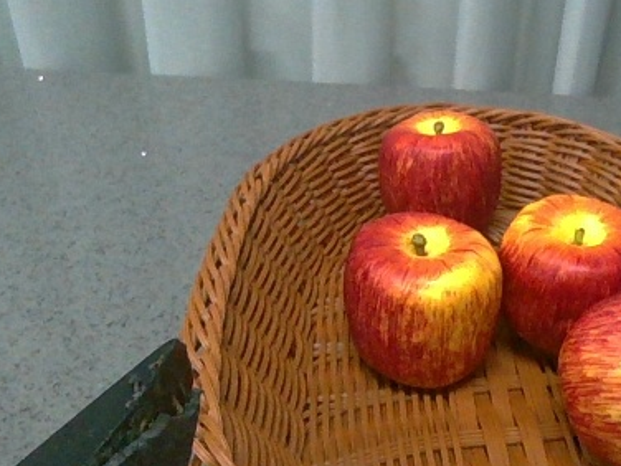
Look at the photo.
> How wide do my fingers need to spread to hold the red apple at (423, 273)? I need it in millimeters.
About 65 mm, judging by the image.
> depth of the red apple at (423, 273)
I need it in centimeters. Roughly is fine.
Approximately 26 cm.
